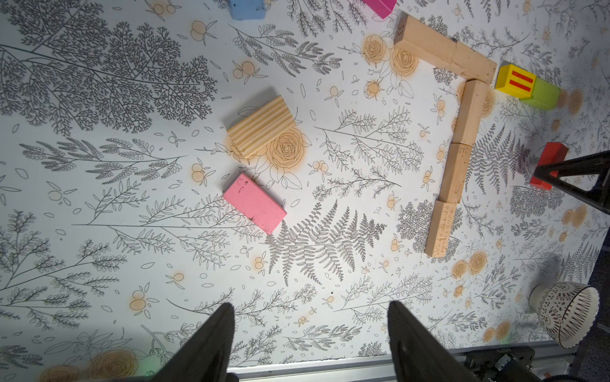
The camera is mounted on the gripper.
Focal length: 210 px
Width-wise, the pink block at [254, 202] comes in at 3 cm.
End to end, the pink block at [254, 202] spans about 6 cm.
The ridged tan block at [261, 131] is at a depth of 20 cm.
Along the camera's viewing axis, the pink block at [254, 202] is 21 cm out.
